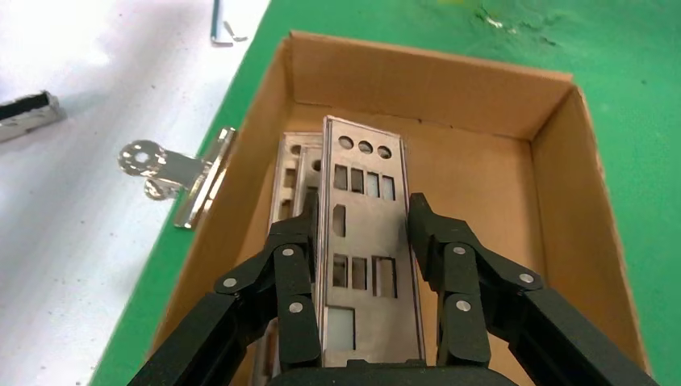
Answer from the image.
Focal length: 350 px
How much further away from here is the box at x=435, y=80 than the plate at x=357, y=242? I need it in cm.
8.0 centimeters

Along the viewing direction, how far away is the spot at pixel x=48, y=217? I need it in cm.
31.9 centimeters

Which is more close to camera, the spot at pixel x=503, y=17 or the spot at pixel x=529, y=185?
the spot at pixel x=529, y=185

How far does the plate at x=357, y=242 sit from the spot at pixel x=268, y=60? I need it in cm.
19.8 centimeters

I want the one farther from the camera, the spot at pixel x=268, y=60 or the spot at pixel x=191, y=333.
the spot at pixel x=268, y=60

